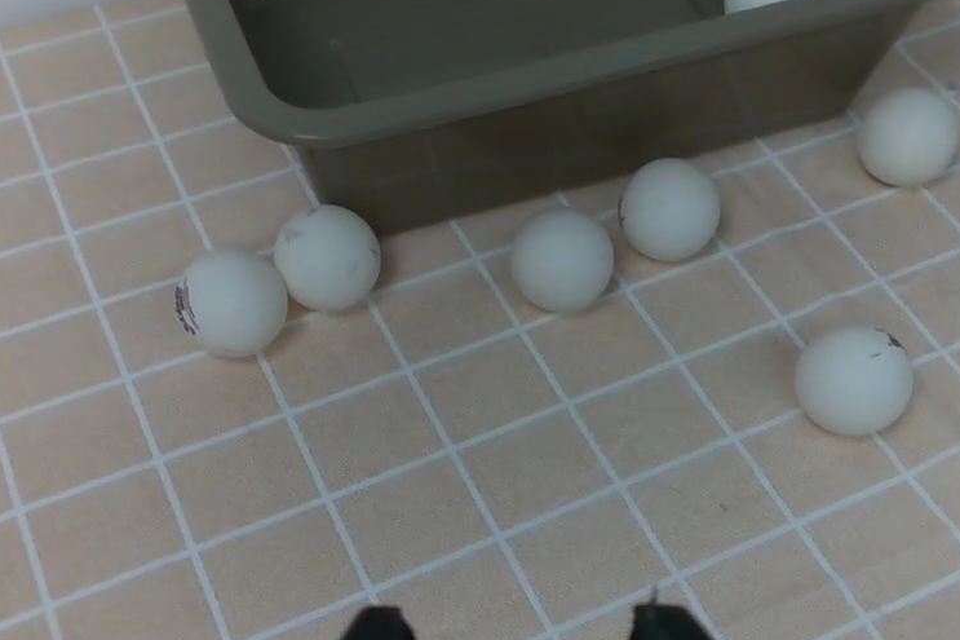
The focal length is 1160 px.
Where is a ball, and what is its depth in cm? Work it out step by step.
Position in the image: (668, 204)
Opposite edges: (619, 210), (720, 210)
Size in pixels = 720 - 619 = 101 px
Actual size: about 3.9 cm
Depth = focal length * actual size / size in pixels = 1160 * 3.9 / 101 = 44.8 cm
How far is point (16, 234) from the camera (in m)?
0.472
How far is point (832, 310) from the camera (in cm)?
46.3
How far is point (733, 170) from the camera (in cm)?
50.6
